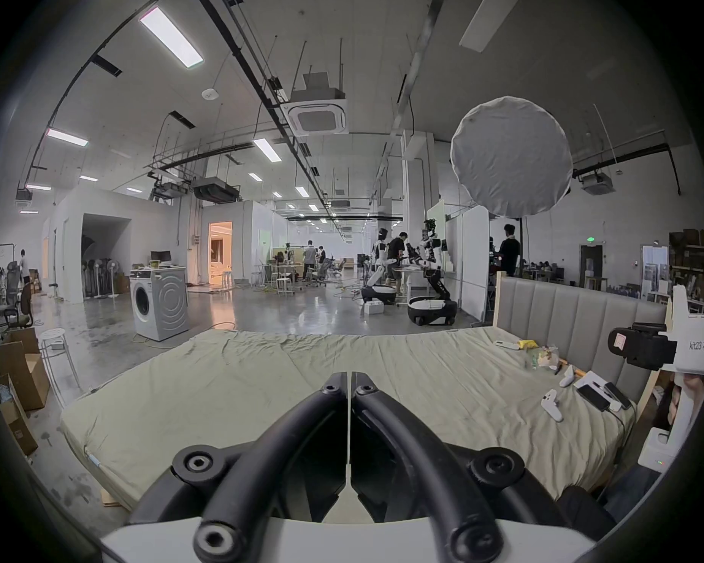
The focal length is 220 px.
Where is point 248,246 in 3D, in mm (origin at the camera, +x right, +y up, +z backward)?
(-3502, 1170, -6733)

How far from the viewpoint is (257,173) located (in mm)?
6902

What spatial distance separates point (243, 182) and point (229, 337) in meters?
7.764

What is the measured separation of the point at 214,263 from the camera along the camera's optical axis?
6.661m

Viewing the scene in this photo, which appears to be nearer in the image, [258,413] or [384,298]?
[258,413]

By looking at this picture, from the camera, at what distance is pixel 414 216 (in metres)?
5.998

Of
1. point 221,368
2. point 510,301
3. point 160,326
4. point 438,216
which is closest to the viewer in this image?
point 221,368

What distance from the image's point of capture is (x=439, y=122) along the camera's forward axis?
4.992 metres

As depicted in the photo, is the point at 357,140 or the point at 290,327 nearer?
the point at 290,327

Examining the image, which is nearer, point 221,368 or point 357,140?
point 221,368

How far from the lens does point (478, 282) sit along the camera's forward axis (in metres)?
2.948

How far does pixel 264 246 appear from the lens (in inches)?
283.97

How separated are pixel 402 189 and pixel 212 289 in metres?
7.069

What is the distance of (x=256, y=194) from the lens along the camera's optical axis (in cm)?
717.8

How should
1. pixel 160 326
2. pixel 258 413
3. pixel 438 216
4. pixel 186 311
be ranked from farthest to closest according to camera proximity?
pixel 438 216, pixel 186 311, pixel 160 326, pixel 258 413

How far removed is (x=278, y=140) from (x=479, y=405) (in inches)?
216.46

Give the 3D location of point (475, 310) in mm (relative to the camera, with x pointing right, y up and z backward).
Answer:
(1928, -447, -3022)

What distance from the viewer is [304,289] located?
6.267 m

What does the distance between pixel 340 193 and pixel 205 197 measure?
4985mm

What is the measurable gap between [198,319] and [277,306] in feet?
5.383

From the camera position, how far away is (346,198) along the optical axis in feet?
26.386

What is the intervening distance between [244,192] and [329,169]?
11.255ft

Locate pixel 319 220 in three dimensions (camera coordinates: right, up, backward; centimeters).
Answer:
(-113.8, 217.7, -743.8)
